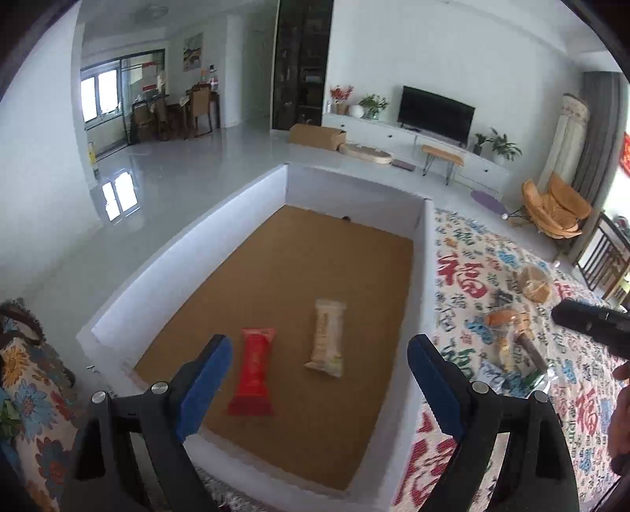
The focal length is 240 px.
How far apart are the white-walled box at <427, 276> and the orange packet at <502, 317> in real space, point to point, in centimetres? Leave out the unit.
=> 19.7
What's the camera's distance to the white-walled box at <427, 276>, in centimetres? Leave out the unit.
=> 25.5
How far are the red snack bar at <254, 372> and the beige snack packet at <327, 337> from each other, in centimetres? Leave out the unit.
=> 9.8
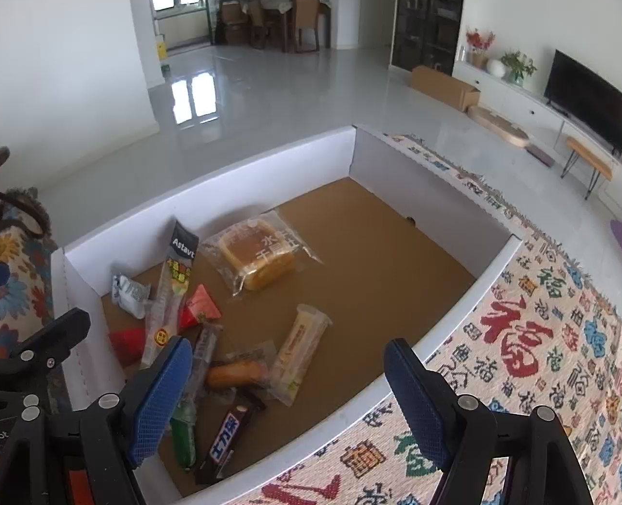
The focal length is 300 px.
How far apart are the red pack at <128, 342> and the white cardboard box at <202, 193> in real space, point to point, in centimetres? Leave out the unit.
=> 20.0
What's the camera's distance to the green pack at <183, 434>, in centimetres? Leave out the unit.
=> 22.1
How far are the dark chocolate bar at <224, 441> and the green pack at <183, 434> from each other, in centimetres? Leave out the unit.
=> 4.0
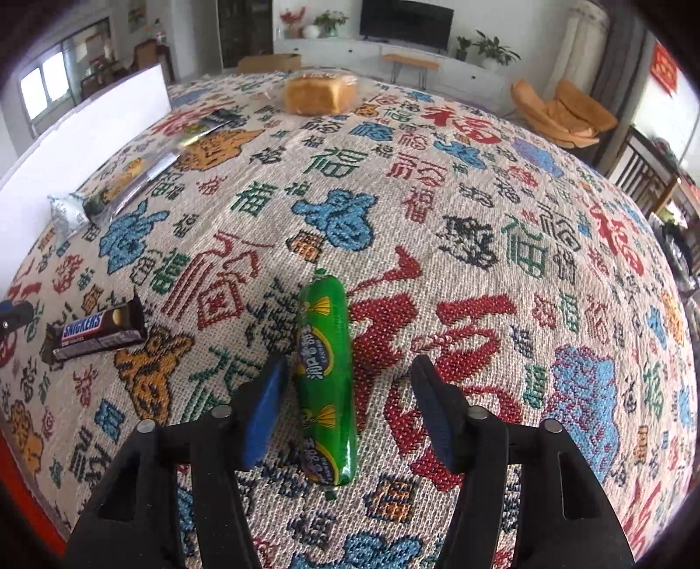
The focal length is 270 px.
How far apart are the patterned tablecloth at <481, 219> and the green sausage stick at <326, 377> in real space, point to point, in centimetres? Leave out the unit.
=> 16.1
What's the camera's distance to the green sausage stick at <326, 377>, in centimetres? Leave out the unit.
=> 10.0
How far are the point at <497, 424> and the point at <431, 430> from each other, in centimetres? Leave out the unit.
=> 2.6
